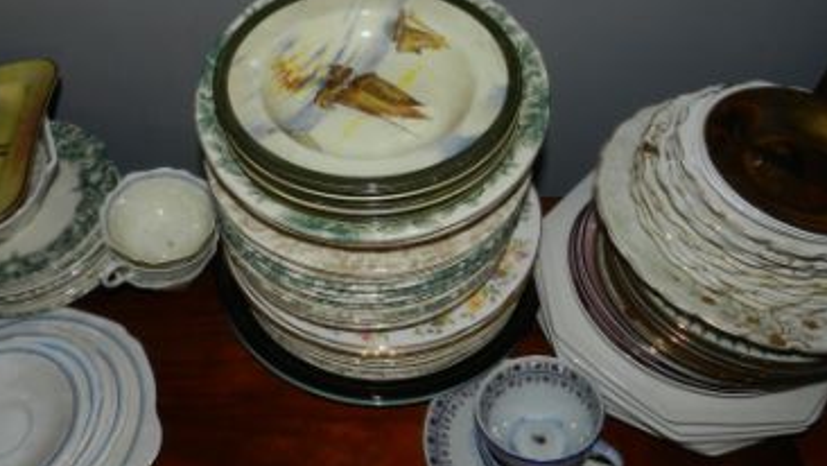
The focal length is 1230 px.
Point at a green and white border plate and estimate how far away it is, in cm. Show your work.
Position in the image: (412, 220)
Edge pixels: (209, 170), (547, 98)
Size in the image = √((547 − 209)² + (170 − 98)²) = 346 px
Real size ≈ 24.3 cm
Distance = focal length × real size / size in the image = 1230 × 24.3 / 346 = 86.4 cm
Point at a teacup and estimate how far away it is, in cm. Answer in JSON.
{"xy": [543, 421], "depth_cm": 100.7}
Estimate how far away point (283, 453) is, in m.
1.022
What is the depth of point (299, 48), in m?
0.916
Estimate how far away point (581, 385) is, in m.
0.988
